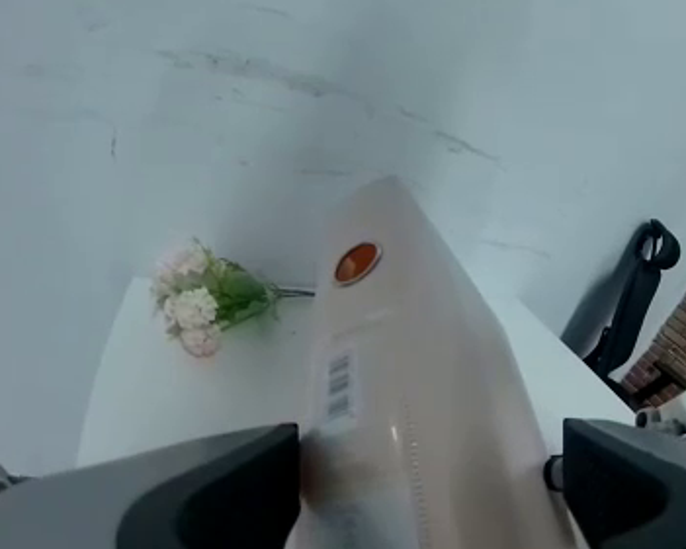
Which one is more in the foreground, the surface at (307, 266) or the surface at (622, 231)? The surface at (307, 266)
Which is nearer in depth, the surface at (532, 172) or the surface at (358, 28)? The surface at (358, 28)
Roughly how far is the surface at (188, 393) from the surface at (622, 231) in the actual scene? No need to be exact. ~45 inches
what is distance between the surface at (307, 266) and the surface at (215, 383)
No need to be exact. ~9 inches
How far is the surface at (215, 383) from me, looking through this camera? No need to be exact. ~12 inches
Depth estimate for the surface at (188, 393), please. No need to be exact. ~12 inches
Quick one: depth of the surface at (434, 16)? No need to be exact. ~12 inches
